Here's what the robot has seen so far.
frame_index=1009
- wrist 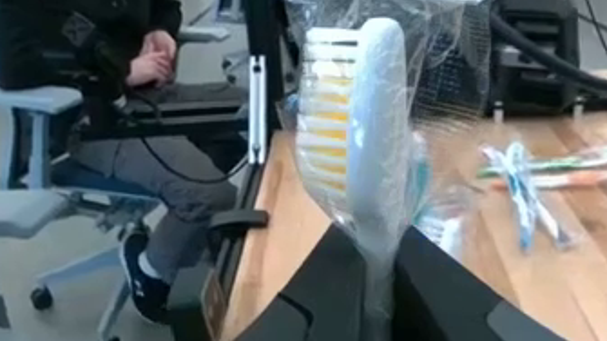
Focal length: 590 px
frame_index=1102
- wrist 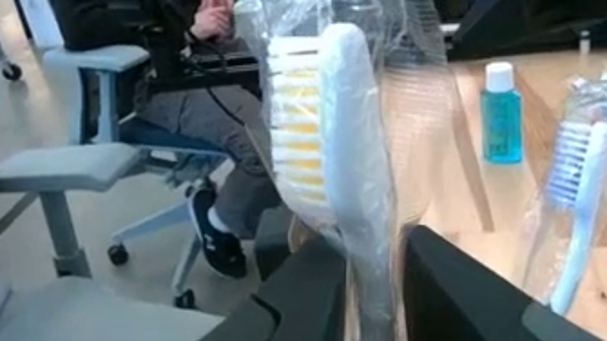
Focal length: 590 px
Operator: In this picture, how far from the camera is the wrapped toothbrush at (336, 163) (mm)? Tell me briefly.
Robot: Estimated at 88 mm.
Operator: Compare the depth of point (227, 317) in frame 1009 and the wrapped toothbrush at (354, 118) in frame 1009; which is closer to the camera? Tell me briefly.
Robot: The wrapped toothbrush at (354, 118) in frame 1009 sits closer.
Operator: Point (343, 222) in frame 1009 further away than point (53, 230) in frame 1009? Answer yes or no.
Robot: no
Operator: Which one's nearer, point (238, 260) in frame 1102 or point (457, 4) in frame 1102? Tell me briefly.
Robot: Point (457, 4) in frame 1102 is closest.
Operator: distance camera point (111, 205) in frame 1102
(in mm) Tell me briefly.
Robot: Maybe 2347 mm.
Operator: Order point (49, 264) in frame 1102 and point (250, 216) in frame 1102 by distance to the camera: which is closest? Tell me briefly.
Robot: Point (250, 216) in frame 1102 is nearer the lens.
